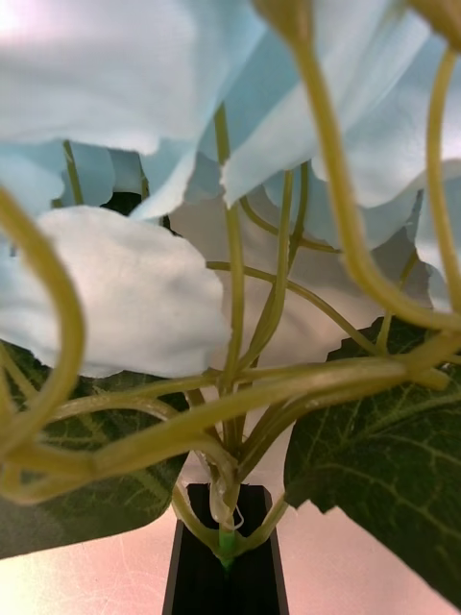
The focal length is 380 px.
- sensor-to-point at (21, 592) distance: 4.7 inches
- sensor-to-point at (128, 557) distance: 4.5 inches
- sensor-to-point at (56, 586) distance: 4.6 inches
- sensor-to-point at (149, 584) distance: 4.6 inches
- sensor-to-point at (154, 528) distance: 4.4 inches
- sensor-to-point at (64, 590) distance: 4.6 inches
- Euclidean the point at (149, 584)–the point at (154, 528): 0.9 inches
